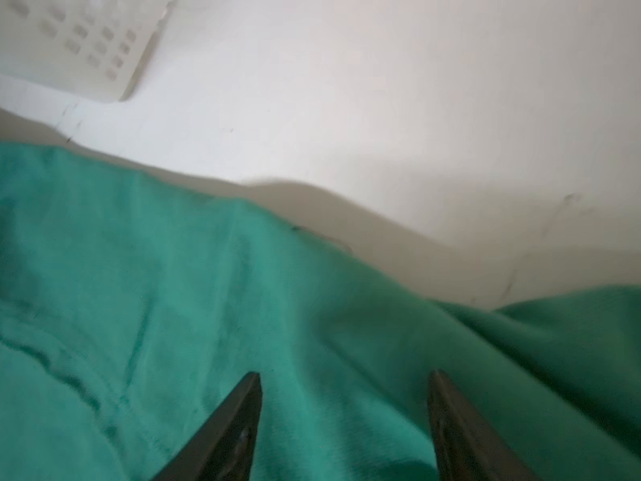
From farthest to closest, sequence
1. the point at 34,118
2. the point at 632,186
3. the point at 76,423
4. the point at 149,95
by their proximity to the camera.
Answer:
the point at 34,118
the point at 149,95
the point at 76,423
the point at 632,186

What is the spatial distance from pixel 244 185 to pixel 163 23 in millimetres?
159

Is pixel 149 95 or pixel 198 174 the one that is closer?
pixel 198 174

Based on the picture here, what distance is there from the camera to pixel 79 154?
0.232 metres

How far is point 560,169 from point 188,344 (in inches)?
8.68

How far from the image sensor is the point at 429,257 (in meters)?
0.138

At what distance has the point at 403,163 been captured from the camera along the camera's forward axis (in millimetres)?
148

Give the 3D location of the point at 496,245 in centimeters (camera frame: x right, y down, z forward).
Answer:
(8.9, 0.3, 12.8)

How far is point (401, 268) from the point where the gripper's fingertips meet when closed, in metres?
0.069

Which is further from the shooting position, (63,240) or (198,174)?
(63,240)

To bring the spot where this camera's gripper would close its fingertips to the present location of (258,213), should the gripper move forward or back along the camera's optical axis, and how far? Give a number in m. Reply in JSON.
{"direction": "forward", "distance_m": 0.058}

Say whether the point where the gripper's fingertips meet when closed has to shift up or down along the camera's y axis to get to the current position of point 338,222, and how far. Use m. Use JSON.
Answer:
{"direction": "up", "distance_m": 0.058}

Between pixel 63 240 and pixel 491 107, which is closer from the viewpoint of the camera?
pixel 491 107

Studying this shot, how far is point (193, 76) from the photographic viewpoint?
208 mm

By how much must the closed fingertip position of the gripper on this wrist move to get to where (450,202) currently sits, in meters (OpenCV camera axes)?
(0.063, -0.068, 0.042)

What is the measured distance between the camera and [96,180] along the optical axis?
0.220m

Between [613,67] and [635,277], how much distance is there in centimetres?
9.8

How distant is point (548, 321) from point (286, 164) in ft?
0.504

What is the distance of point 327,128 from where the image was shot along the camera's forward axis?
6.51 inches

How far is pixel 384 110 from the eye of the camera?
0.510 feet

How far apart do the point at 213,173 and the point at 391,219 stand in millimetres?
123

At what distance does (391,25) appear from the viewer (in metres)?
0.162

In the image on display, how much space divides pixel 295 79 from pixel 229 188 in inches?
3.18

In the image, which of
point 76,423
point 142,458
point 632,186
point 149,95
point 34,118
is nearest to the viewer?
point 632,186

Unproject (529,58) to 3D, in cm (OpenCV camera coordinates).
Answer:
(11.3, -9.2, 13.4)

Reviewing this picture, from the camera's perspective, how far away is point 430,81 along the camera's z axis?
0.149m

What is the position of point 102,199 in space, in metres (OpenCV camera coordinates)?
(-0.162, -0.029, 0.215)
